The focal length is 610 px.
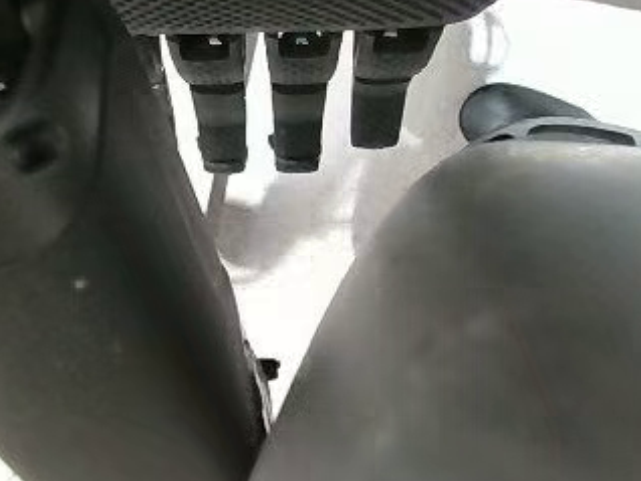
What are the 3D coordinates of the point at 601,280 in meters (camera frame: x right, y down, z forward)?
(0.036, 0.005, 0.085)

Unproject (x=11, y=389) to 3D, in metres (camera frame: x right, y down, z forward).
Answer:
(-0.032, 0.015, 0.059)

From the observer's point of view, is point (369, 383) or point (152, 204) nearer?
point (152, 204)

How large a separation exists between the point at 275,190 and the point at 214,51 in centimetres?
53.2

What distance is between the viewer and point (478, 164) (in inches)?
4.69

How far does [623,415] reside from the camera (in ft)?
0.23

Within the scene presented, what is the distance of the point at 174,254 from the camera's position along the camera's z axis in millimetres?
63

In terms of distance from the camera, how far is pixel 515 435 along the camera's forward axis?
6.9 centimetres

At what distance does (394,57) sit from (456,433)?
0.331 feet

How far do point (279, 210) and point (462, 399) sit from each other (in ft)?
1.98

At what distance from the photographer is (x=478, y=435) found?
7.0 centimetres

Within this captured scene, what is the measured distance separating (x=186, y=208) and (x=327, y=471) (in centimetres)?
3.6

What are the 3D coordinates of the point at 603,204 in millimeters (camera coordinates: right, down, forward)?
(42, -5, 99)

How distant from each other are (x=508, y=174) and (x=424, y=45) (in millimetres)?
41

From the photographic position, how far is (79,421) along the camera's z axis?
64 mm

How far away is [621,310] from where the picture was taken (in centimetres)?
8.1

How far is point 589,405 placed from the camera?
0.07 metres

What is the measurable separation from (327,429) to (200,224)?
0.03 meters

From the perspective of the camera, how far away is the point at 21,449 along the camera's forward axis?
0.07 metres
